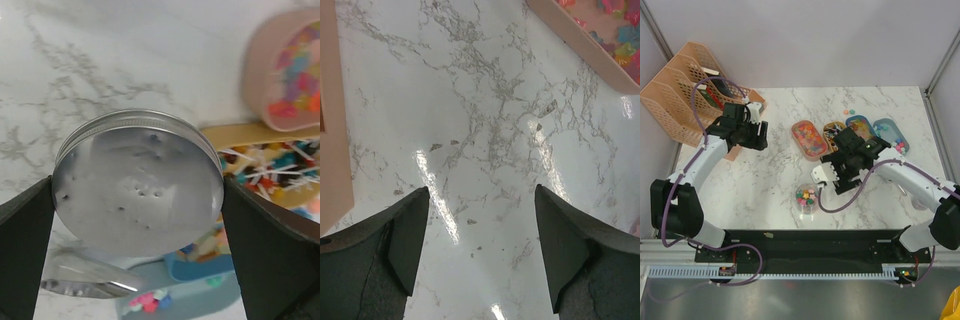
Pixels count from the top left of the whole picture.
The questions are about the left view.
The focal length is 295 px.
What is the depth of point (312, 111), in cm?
29.9
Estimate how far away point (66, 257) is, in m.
0.329
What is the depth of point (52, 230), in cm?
31.7
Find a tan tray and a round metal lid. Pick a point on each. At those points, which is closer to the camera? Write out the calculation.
Tan tray: pixel (278, 133), depth ≈ 28.9 cm
Round metal lid: pixel (128, 169), depth ≈ 13.6 cm
Comparison: 13.6 < 28.9
Answer: round metal lid
